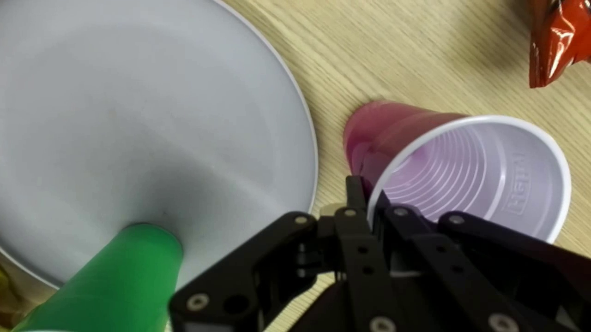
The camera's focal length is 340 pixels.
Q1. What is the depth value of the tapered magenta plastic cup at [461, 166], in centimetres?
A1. Approx. 19.6 centimetres

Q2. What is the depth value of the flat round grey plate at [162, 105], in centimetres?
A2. Approx. 23.9 centimetres

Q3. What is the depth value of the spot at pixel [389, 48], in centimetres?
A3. Approx. 23.7 centimetres

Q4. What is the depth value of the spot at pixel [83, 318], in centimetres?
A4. Approx. 17.1 centimetres

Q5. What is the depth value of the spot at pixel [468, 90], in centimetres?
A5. Approx. 25.0 centimetres

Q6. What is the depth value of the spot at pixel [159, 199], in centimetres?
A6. Approx. 26.6 centimetres

